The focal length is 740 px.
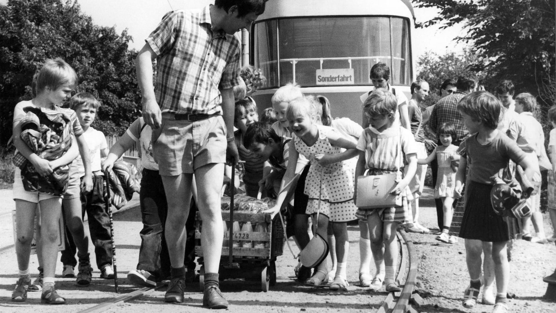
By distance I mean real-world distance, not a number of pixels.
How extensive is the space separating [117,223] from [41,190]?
22.6 feet

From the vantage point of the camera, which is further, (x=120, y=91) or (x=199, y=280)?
(x=120, y=91)

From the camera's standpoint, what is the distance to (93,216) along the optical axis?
7062 mm

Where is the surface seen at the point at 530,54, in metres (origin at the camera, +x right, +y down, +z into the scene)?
(6.26, -2.54, 18.33)

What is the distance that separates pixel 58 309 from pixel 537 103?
16.6 ft

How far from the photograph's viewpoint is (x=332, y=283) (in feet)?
20.4

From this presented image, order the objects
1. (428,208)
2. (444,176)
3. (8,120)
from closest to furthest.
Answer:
(444,176), (428,208), (8,120)

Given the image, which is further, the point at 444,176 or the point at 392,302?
the point at 444,176

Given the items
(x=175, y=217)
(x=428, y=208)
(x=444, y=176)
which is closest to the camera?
(x=175, y=217)

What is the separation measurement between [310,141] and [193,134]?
1548 millimetres

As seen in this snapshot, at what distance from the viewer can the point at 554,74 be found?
16.7m

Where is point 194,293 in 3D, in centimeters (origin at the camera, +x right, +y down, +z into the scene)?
(-66, 109, 589)

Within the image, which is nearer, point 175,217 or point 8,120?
point 175,217

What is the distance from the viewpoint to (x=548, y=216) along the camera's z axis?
9.12m

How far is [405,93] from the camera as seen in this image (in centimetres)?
1259

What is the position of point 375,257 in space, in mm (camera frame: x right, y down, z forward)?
(817, 845, 6176)

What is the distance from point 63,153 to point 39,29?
38.5 metres

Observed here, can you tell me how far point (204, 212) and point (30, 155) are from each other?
4.57 feet

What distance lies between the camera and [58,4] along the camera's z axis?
45.2 meters

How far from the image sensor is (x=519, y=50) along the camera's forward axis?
18.7 meters

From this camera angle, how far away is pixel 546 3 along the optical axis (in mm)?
15195

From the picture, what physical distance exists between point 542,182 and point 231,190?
528cm

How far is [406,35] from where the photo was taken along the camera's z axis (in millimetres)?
12664
